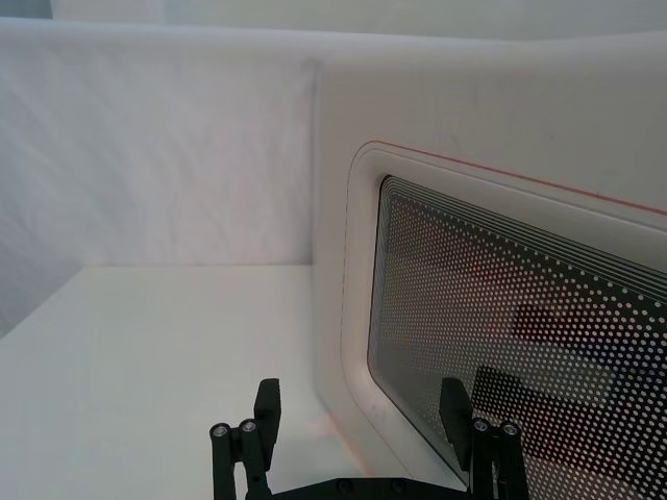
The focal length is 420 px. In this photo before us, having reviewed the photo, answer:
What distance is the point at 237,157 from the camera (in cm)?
51.7

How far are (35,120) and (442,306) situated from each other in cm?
52.1

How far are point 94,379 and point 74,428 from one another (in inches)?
2.11

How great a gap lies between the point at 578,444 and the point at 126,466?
0.950 ft

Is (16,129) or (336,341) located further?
(16,129)

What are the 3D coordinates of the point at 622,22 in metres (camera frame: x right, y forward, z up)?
(0.427, 0.613, 0.341)

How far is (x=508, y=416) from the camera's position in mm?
167

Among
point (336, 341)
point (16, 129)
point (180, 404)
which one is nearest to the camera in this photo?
point (336, 341)

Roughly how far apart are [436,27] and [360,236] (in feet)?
1.562

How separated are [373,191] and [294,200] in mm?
339

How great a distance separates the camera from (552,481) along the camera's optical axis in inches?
5.79

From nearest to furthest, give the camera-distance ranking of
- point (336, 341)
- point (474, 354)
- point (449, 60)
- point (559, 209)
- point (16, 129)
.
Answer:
point (559, 209)
point (449, 60)
point (474, 354)
point (336, 341)
point (16, 129)

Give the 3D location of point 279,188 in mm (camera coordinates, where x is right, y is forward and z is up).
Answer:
(-75, 540, 81)

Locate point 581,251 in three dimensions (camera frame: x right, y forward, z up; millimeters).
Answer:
(73, 124, 0)

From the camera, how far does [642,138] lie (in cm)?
9.7

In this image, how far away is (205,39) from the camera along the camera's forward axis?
459mm

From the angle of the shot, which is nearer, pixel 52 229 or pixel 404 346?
pixel 404 346

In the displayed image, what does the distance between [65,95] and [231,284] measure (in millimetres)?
289

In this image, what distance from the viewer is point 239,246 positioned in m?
0.568

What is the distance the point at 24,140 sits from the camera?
1.585ft

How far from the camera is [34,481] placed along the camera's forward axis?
27.5 cm

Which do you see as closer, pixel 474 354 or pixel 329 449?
pixel 474 354

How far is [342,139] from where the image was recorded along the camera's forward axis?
227mm
